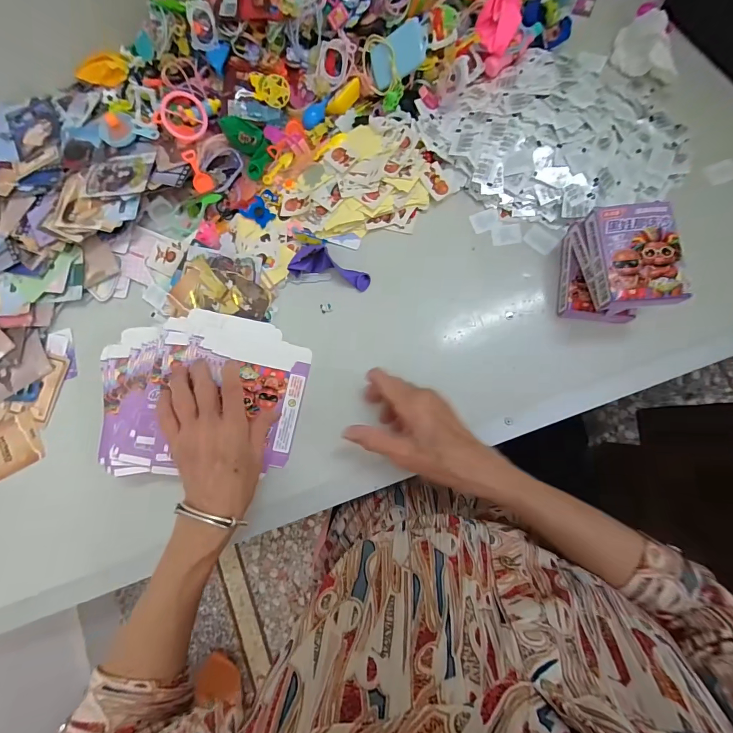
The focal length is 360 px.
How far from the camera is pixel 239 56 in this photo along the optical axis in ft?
1.46

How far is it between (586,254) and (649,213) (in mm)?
55

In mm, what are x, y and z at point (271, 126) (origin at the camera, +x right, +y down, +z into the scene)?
(-115, -290, 439)

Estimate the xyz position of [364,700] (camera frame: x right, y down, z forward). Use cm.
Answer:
(-0.1, 17.5, 19.1)

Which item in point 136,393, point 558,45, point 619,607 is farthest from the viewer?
point 558,45

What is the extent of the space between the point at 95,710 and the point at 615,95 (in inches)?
28.63

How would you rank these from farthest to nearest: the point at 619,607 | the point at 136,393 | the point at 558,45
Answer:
the point at 558,45
the point at 136,393
the point at 619,607

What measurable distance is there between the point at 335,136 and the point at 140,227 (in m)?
0.26

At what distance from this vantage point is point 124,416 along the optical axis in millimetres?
365

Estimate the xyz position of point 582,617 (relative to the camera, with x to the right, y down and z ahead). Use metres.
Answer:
(0.146, 0.170, 0.246)

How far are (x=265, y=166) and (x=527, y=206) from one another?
0.31 metres

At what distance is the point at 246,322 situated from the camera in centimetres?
41.4

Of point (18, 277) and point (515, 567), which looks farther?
point (18, 277)

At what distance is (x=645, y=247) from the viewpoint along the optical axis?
0.32m

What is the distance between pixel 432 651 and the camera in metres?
0.21

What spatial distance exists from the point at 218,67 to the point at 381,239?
11.34 inches

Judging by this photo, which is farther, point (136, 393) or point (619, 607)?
point (136, 393)

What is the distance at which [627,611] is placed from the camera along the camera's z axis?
10.16 inches

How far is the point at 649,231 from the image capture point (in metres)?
0.32

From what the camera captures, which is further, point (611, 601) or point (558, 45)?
point (558, 45)

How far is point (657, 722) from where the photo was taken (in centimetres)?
18.7

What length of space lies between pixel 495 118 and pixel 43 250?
0.55m

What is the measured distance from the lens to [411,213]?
0.42 m
